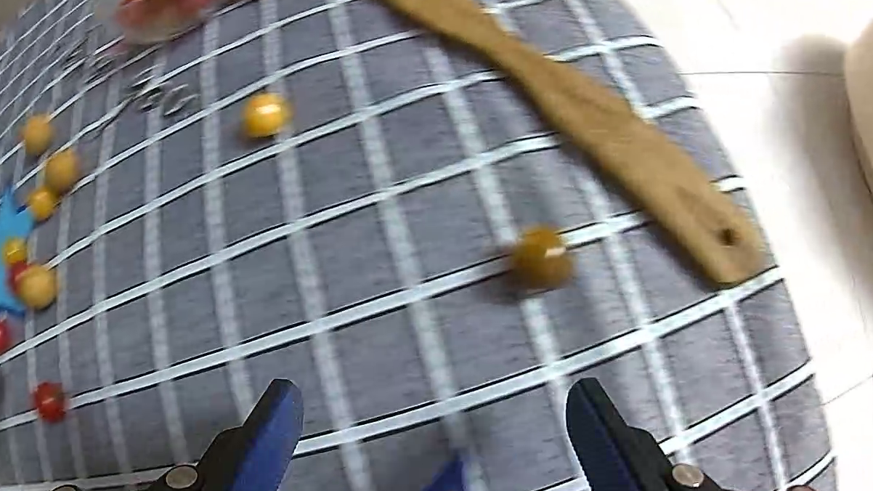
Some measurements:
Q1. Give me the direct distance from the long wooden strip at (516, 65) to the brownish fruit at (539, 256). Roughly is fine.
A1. 91 millimetres

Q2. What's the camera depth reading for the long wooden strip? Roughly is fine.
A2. 178 millimetres

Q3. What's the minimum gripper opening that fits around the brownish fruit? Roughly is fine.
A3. 23 millimetres

